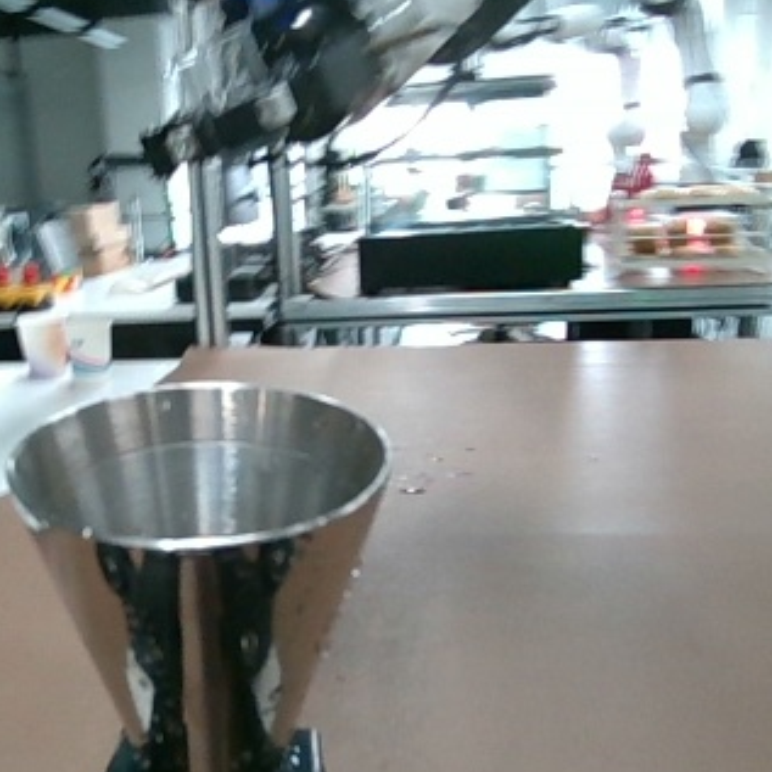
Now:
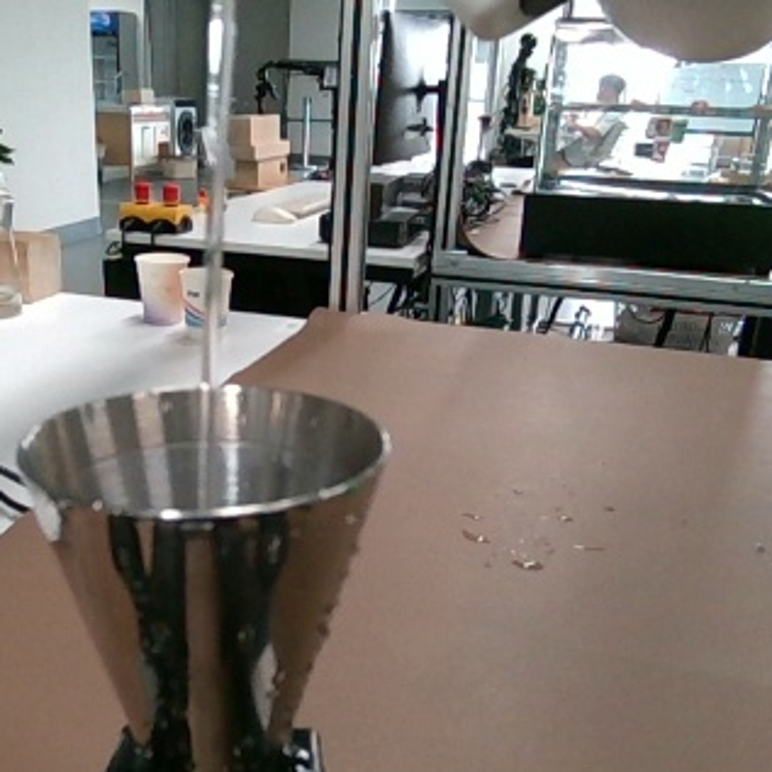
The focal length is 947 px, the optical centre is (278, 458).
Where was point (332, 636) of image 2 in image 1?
hidden
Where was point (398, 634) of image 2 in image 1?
hidden
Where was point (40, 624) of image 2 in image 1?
[15, 578]
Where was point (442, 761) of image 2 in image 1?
[375, 607]
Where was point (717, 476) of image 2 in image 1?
[553, 417]
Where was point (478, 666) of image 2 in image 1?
[389, 552]
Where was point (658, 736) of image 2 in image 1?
[536, 571]
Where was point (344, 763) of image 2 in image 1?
hidden
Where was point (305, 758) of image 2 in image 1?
on the gripper
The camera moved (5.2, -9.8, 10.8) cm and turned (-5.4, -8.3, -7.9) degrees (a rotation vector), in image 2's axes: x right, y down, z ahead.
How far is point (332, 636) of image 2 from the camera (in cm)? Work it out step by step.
Match in image 1: hidden, so can't triangulate
Estimated depth ≈ 56.5 cm
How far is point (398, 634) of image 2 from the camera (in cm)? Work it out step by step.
Match in image 1: hidden, so can't triangulate
Estimated depth ≈ 56.7 cm
